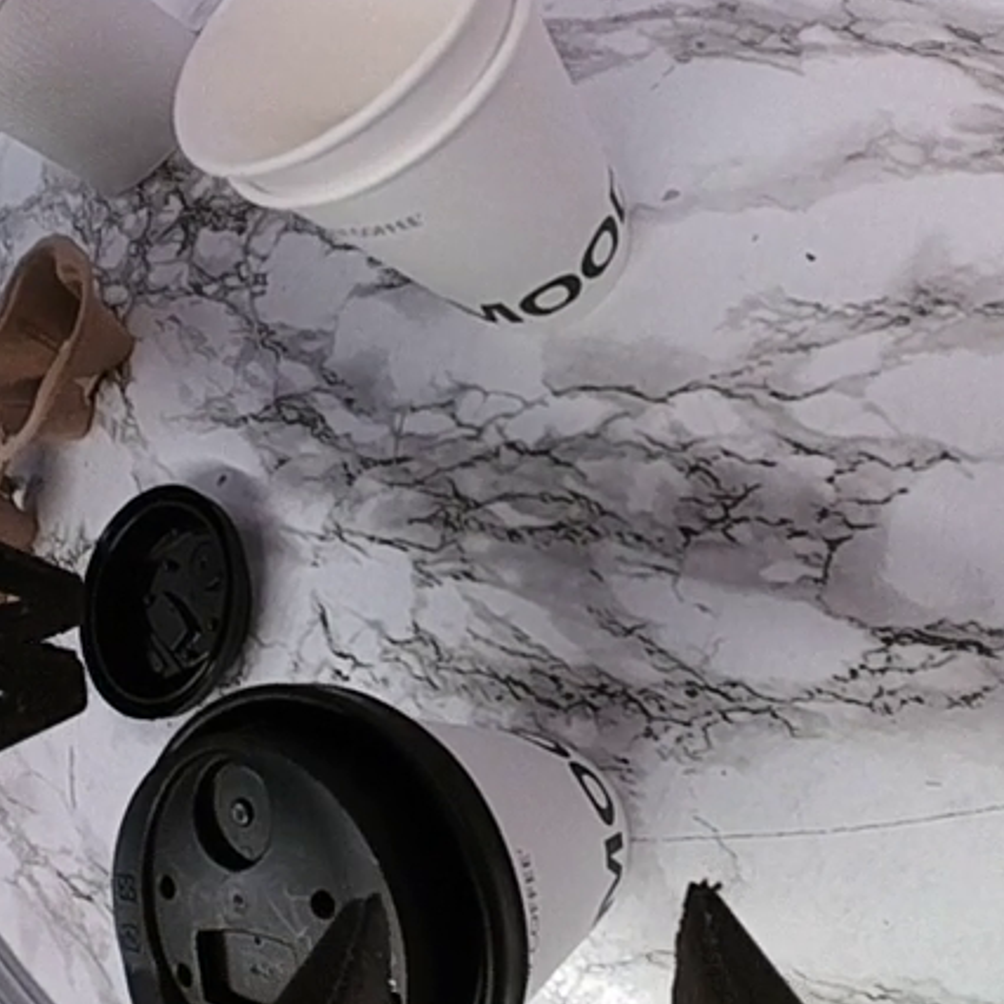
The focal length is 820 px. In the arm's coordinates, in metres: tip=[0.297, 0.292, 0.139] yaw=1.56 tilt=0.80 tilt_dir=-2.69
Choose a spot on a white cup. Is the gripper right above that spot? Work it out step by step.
White cup: at (392, 104)
Where the gripper would land: (726, 814)
Error right in the picture ≈ -0.026 m
Error up in the picture ≈ 0.138 m
Picture right, in the arm's axes = (cos(yaw), sin(yaw)) = (cos(1.56), sin(1.56)) = (0.011, 1.000)
Picture up, in the arm's axes = (-sin(yaw), cos(yaw)) = (-1.000, 0.011)
Move = error right × picture right + error up × picture up = -0.026 × (0.011, 1.000) + 0.138 × (-1.000, 0.011) = (-0.138, -0.024) m
Target = tip + move = (0.297, 0.292) + (-0.138, -0.024) = (0.159, 0.268) m
Length of the move = √((-0.138)² + (-0.024)²) = 0.140 m
Lined up (within 0.02 m)? 0.140 ≥ 0.02, so no
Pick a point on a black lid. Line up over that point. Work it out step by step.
Black lid: at (168, 576)
Where the gripper would land: (726, 814)
Error right in the picture ≈ -0.216 m
Error up in the picture ≈ 0.084 m
Picture right, in the arm's axes = (cos(yaw), sin(yaw)) = (cos(1.56), sin(1.56)) = (0.011, 1.000)
Picture up, in the arm's axes = (-sin(yaw), cos(yaw)) = (-1.000, 0.011)
Move = error right × picture right + error up × picture up = -0.216 × (0.011, 1.000) + 0.084 × (-1.000, 0.011) = (-0.086, -0.215) m
Target = tip + move = (0.297, 0.292) + (-0.086, -0.215) = (0.211, 0.077) m
Length of the move = √((-0.086)² + (-0.215)²) = 0.232 m
Lined up before the move (within 0.02 m)? 0.232 ≥ 0.02, so no
